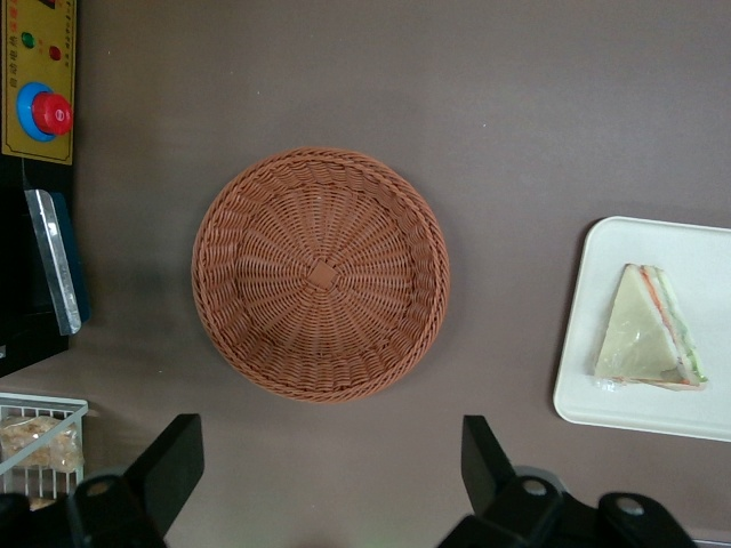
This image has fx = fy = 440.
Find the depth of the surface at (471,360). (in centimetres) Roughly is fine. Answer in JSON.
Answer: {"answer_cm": 57}
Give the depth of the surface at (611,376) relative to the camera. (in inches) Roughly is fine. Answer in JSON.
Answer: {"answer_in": 22}
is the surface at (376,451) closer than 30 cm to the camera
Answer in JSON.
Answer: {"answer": false}
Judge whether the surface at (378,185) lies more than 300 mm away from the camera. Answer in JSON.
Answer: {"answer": true}
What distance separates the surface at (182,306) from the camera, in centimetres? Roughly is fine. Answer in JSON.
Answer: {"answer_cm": 57}
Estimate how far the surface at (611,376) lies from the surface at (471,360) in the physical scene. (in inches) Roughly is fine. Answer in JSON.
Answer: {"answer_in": 7}
